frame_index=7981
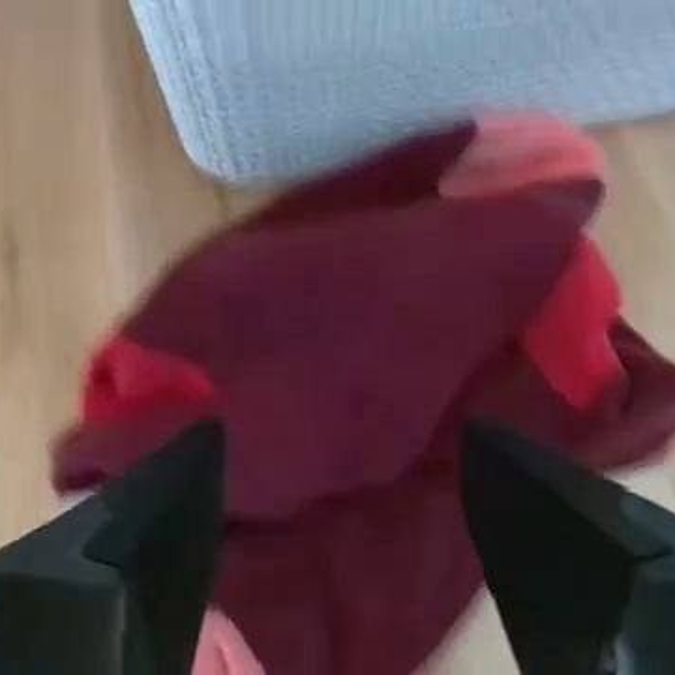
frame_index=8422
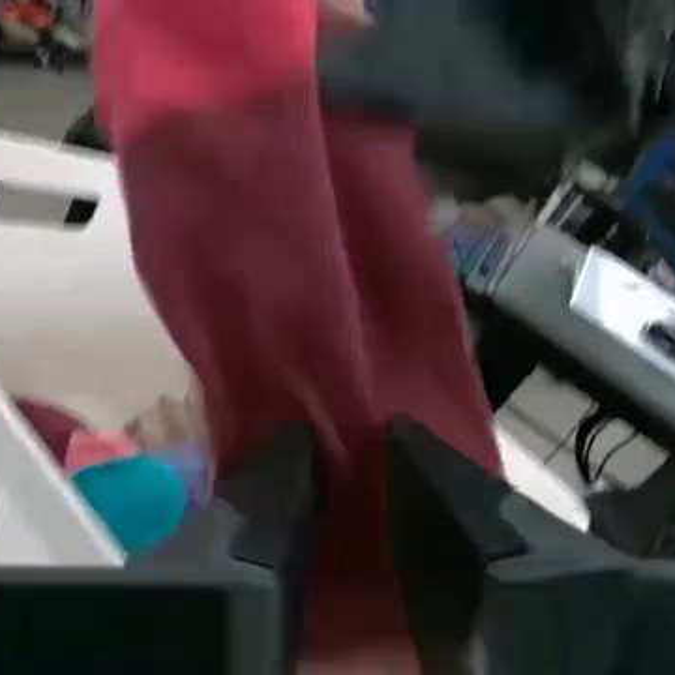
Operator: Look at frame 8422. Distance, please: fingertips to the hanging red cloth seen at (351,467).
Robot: 1.1 cm.
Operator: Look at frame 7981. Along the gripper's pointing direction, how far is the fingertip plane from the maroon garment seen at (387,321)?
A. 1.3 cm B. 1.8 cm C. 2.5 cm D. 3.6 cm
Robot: D
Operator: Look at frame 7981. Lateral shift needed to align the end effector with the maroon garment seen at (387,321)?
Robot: Right 1.3 cm.
